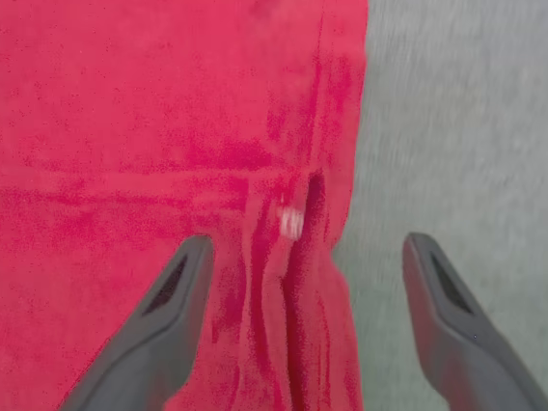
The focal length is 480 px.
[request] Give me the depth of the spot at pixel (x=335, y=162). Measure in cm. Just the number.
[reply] 15.2
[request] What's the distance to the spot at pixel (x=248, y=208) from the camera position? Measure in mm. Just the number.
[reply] 146
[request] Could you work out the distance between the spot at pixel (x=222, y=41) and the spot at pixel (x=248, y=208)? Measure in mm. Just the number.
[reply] 59
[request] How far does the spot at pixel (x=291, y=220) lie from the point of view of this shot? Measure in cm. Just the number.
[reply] 14.5
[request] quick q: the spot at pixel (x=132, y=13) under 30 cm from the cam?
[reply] Yes
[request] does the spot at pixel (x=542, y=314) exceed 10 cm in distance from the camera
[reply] Yes
